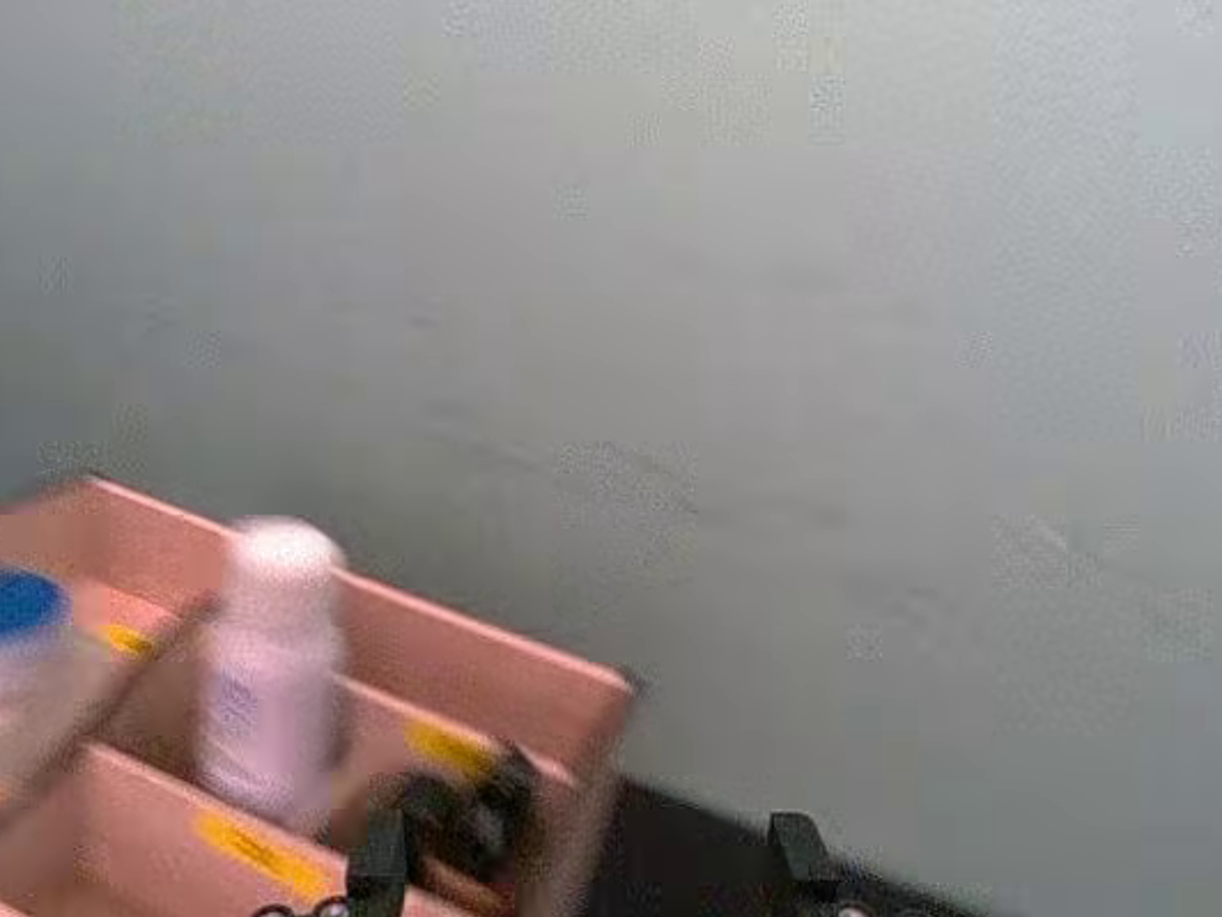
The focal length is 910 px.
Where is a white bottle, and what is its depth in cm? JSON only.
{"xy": [272, 649], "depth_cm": 28.8}
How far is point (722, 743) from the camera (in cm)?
50.0
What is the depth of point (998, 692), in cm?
43.8
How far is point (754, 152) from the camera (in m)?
0.388
